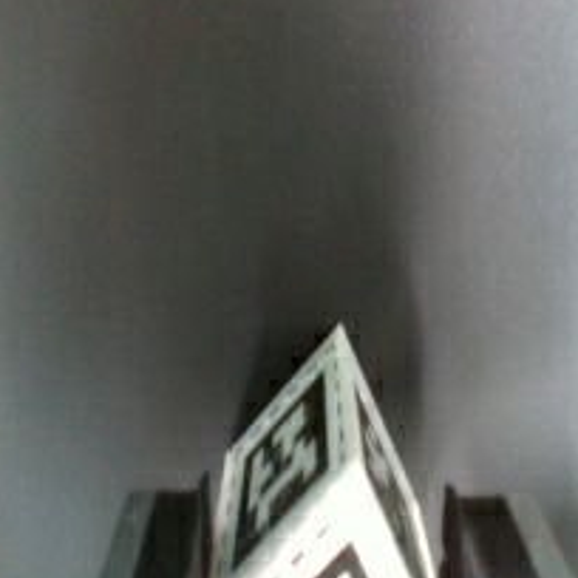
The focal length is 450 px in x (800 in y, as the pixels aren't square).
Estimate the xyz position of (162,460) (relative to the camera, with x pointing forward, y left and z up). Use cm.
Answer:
(9.9, 2.8, -2.1)

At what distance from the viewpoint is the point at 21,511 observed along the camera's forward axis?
0.338ft

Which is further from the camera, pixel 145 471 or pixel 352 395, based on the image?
pixel 145 471

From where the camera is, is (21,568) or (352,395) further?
(21,568)

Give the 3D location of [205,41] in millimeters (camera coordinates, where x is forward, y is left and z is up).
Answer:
(83, 15, 26)

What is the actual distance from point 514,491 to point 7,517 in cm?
11.4

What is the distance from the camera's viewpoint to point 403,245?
0.290 feet

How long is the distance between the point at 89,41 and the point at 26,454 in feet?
0.176

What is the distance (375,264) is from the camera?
0.293ft

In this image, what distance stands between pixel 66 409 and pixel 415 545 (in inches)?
2.89

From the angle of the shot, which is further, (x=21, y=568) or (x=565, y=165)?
(x=21, y=568)

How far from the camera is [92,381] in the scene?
0.317 feet

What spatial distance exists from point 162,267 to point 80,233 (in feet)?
0.054

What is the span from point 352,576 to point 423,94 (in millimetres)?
50

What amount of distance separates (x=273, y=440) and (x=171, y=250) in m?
0.030

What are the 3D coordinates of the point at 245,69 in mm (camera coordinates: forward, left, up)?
(83, 8, 23)

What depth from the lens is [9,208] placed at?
90 mm

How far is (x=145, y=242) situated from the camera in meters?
0.090

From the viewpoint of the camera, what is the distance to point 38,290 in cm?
9.3

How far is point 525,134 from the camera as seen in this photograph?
0.084 m

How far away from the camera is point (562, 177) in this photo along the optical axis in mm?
85
